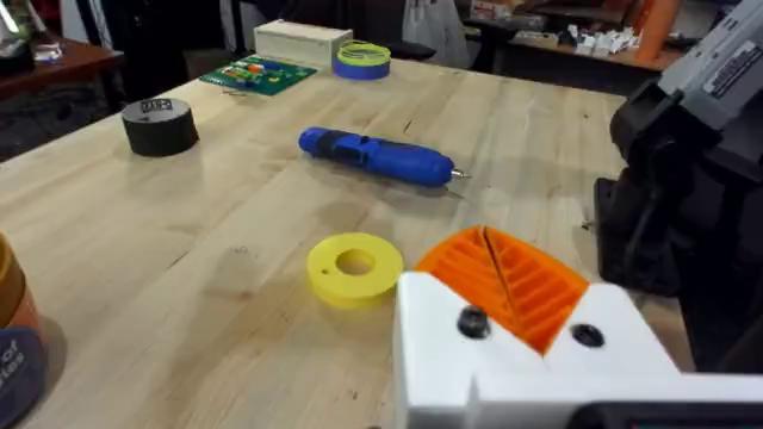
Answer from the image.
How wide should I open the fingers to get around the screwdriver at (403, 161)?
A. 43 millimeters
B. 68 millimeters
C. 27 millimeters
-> A. 43 millimeters
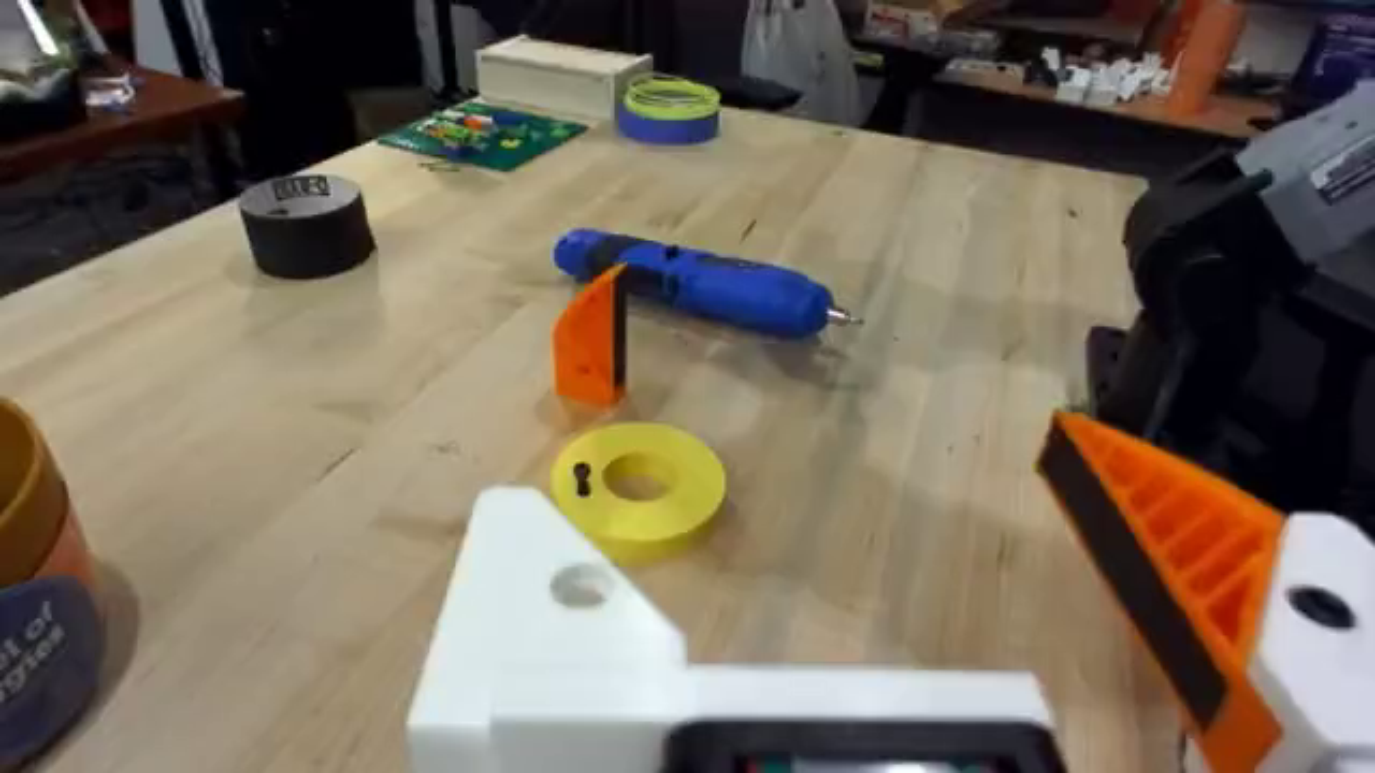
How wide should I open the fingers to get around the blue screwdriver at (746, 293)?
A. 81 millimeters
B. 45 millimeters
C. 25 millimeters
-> B. 45 millimeters
